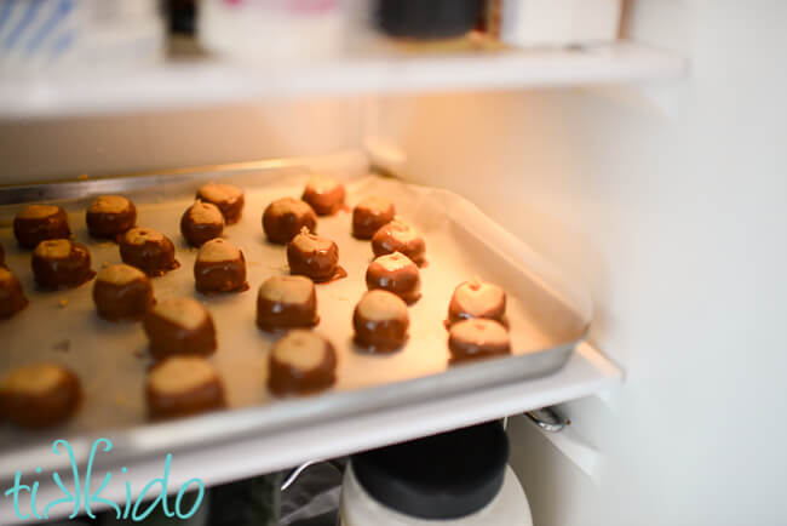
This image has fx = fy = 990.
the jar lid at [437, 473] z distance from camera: 50.8 centimetres
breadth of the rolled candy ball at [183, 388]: 3.4 centimetres
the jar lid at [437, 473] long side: 7.7 centimetres
